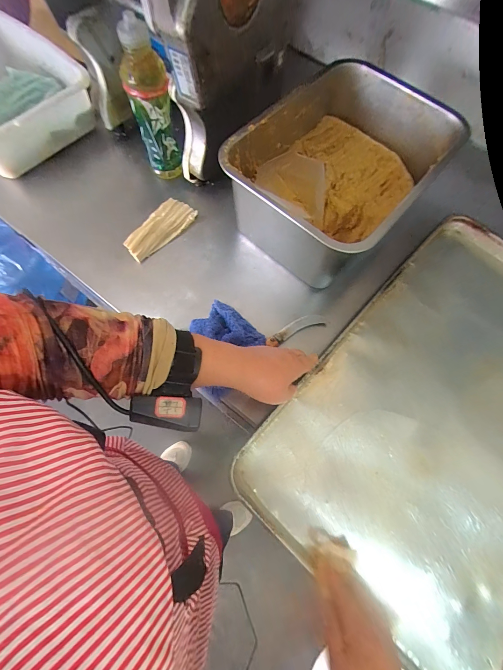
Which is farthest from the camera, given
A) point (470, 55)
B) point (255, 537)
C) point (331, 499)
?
point (255, 537)

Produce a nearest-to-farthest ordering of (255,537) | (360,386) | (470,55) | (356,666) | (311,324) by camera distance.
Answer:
(356,666) → (360,386) → (311,324) → (470,55) → (255,537)

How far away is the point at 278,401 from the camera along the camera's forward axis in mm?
357

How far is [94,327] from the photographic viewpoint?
26.3cm

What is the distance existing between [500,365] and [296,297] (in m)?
0.348

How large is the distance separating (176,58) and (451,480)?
669mm

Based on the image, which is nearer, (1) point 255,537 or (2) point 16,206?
(2) point 16,206

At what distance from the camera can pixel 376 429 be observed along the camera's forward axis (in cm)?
41.6

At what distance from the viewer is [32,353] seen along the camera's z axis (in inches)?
9.24

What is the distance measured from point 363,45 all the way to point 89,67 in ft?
2.285

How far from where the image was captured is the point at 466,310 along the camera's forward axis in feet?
1.654

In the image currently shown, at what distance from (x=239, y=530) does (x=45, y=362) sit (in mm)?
1075

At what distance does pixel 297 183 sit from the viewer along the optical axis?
41.1 cm

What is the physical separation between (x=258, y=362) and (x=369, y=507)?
256mm

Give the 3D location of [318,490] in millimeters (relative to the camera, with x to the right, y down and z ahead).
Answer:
(90, 210, 391)

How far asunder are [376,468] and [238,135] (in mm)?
519

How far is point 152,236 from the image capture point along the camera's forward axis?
1.735 feet

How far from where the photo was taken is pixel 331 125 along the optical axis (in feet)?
1.901

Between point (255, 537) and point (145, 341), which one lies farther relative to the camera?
point (255, 537)

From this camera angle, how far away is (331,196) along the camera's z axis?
552 mm

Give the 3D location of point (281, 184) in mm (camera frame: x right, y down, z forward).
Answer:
(44, -221, 425)

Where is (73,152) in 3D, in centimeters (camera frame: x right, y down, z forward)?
(-37.3, -38.2, 60.7)
